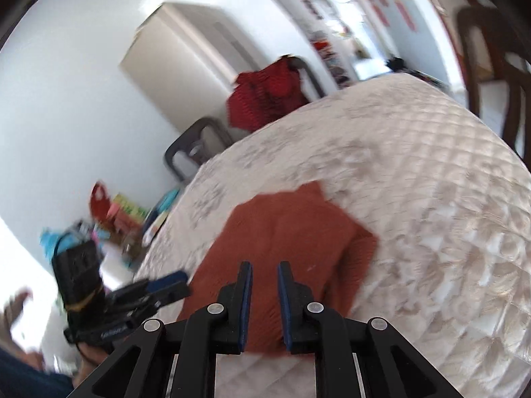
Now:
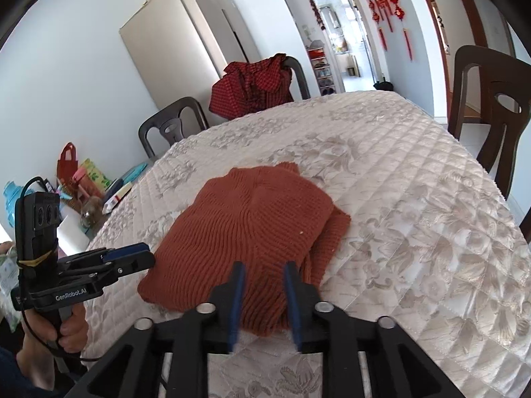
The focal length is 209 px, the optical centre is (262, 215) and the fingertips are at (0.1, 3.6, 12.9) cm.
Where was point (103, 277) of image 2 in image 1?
[141, 313]
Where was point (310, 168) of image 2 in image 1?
[335, 181]
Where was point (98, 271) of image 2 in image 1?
[137, 307]
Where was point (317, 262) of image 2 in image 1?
[346, 290]
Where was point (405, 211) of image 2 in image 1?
[434, 220]
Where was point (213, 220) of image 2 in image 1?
[243, 248]
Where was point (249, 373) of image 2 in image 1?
[286, 397]
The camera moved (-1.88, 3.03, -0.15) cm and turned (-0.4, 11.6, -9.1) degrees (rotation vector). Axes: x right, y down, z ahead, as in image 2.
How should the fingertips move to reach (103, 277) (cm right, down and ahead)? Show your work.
Same point in image 1: (141, 313)
Lens distortion: too large to triangulate
Depth by eye ≈ 13.3 cm
Right of the camera ≈ -13.6 cm
Down from the camera ≈ 5.3 cm
From the fingertips = (right, down, depth) - fingertips = (-13.6, 5.3, 13.3) - (0.1, 3.6, 12.9) = (-13.7, 1.7, 0.4) cm
Would the fingertips close on that exact spot? no
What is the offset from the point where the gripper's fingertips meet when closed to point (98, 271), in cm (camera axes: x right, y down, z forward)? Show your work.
Same point in image 1: (137, 307)
Lens distortion: too large to triangulate
Depth by eye ≈ 13.7 cm
Right of the camera ≈ -14.5 cm
Down from the camera ≈ 4.9 cm
From the fingertips = (right, down, depth) - fingertips = (-14.5, 4.9, 13.7) - (0.1, 3.6, 12.9) = (-14.6, 1.3, 0.8) cm
Would the fingertips close on that exact spot? no
